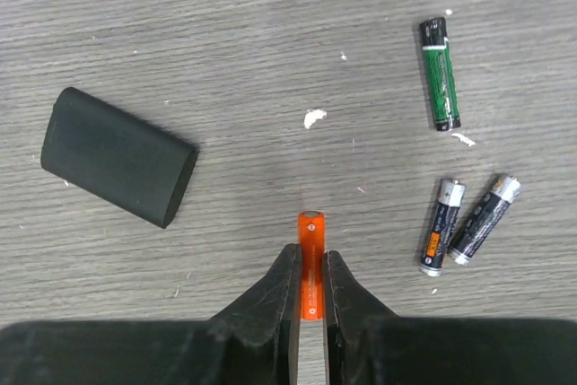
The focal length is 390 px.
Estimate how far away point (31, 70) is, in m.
0.165
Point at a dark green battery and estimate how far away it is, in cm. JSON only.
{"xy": [441, 75], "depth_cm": 15.0}
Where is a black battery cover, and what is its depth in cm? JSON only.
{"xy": [118, 170], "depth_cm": 16.8}
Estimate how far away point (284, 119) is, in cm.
16.6
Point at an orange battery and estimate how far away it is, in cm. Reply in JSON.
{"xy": [310, 232], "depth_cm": 14.0}
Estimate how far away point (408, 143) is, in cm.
16.6
